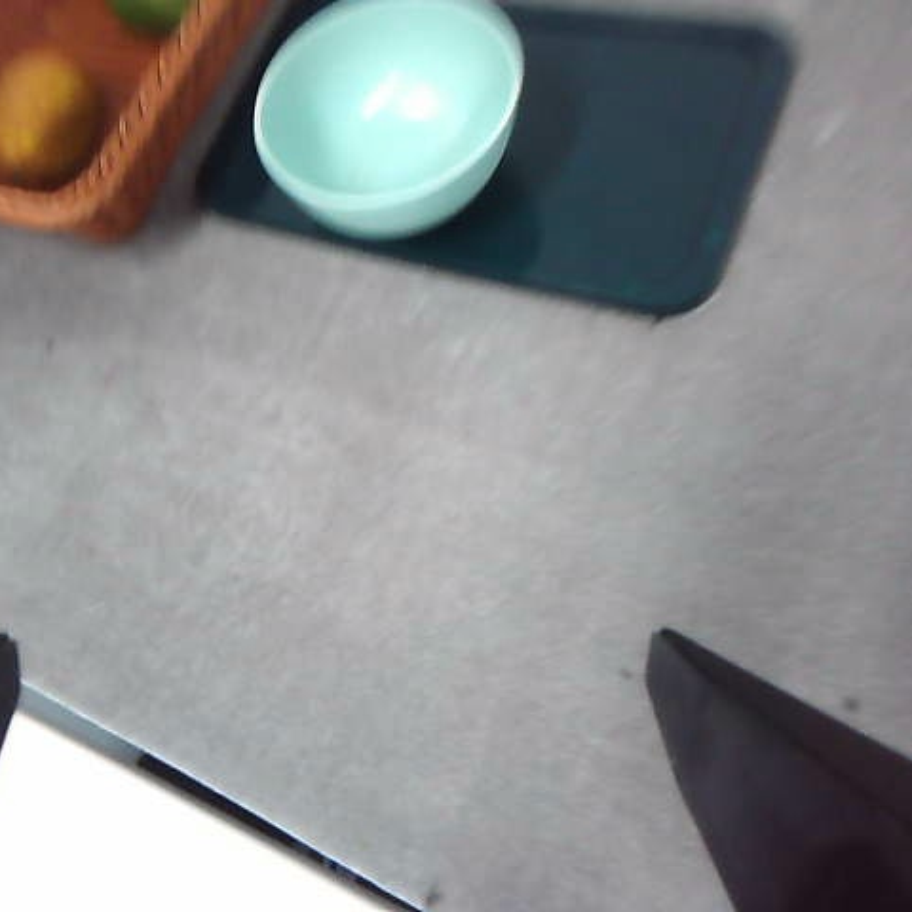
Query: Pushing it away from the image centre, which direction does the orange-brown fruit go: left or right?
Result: left
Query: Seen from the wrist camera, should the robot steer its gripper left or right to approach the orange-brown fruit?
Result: left
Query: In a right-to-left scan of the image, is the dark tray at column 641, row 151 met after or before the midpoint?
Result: before
